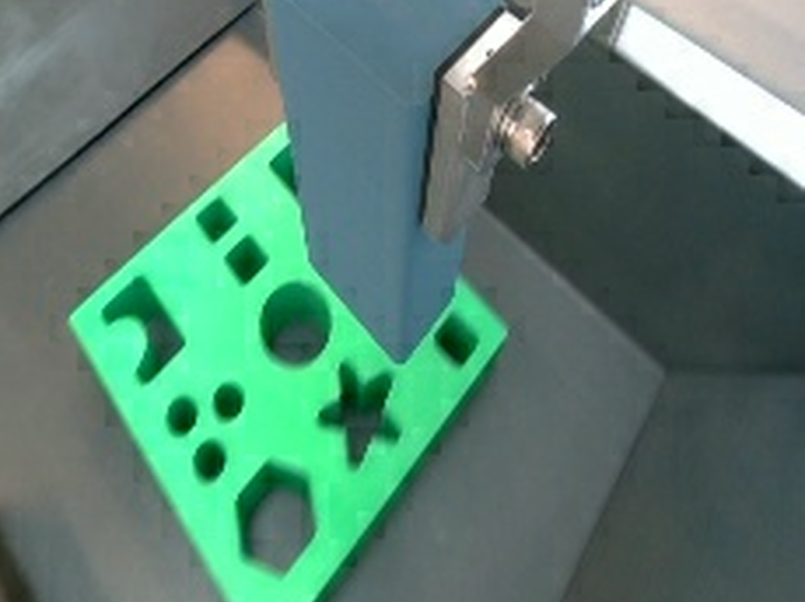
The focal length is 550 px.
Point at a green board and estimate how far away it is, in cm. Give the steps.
Location: (246, 386)
Opposite edges: (140, 248), (389, 498)
Span in pixels = √((389 - 140)² + (498 - 248)²) = 353 px
Physical span ≈ 23.4 cm
Depth = focal length × physical span / span in pixels = 550 × 23.4 / 353 = 36.5 cm
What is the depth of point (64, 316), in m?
0.45
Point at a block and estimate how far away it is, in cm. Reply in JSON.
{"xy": [365, 15], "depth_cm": 12.2}
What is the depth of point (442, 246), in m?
0.17
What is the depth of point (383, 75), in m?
0.12
